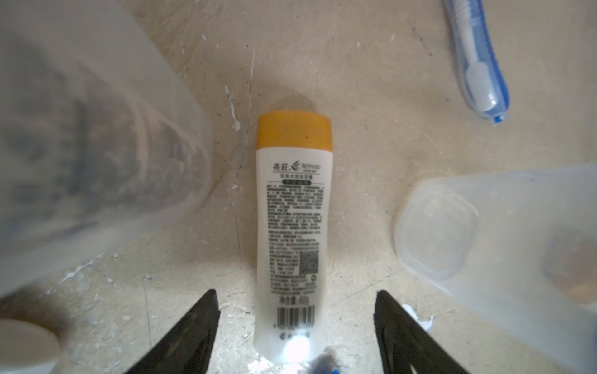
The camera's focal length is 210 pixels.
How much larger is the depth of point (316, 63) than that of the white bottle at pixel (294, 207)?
Just about 2.8 centimetres.
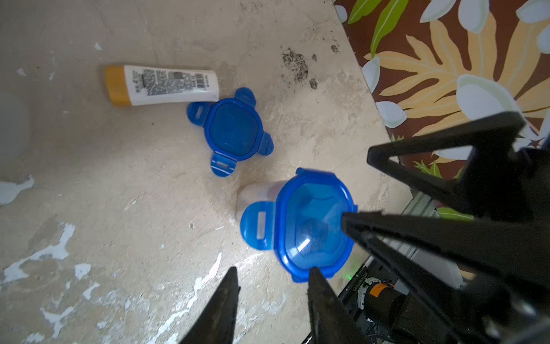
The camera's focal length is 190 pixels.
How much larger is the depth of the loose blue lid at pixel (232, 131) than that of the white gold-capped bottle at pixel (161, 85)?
Just about 5.2 centimetres.
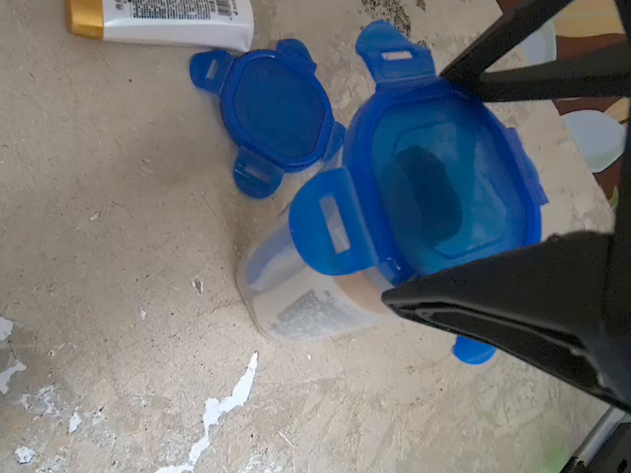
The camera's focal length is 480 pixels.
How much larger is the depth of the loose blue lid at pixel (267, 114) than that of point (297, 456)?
Just about 6.4 centimetres.
